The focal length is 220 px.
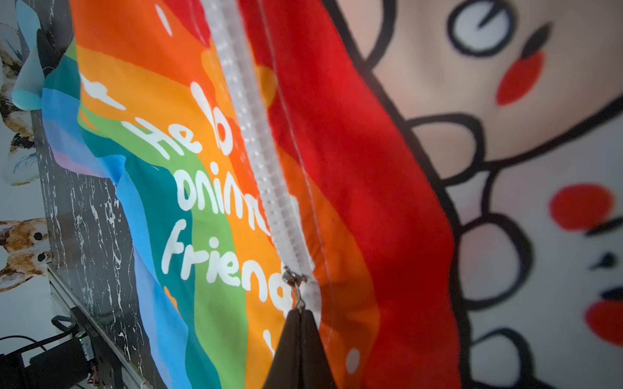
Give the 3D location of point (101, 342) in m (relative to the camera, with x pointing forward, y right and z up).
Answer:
(0.331, -0.306, -0.207)

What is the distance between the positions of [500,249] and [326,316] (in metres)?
0.071

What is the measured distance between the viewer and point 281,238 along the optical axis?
97 millimetres

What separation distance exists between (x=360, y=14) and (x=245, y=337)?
17.3 centimetres

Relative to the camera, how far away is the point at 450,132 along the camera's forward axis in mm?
70

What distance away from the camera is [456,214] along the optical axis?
0.247 feet

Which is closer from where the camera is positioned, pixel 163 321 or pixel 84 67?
pixel 84 67

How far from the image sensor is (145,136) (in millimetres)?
145

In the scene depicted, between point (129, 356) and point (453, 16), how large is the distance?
1.404 feet

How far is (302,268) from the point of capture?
100mm

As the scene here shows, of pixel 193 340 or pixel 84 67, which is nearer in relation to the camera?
pixel 84 67

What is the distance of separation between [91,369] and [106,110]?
40.5 centimetres

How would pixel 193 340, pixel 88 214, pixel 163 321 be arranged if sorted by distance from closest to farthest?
pixel 193 340, pixel 163 321, pixel 88 214

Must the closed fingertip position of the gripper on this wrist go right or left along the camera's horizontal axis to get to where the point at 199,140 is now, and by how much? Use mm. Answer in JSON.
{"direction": "left", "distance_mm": 61}

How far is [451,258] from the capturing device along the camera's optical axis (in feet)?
0.260

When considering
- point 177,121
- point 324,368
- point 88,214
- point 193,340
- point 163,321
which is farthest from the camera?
point 88,214

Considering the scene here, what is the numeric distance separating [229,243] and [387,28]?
130 millimetres

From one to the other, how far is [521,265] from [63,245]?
63.9 cm

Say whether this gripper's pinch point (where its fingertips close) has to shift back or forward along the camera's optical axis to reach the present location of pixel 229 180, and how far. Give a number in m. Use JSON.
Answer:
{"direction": "forward", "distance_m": 0.030}

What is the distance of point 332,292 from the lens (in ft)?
0.322

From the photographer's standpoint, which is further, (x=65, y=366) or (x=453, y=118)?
(x=65, y=366)

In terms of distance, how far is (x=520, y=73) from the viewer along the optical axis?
6.1cm

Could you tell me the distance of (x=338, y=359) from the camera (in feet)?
0.336

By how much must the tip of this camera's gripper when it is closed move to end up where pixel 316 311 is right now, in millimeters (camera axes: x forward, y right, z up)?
(7, 6, 1)

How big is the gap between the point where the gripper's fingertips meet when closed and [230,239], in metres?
0.070

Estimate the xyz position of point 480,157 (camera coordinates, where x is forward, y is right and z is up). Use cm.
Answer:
(6.9, 5.6, 1.2)

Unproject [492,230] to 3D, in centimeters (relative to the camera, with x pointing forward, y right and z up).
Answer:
(7.2, 6.3, -1.0)
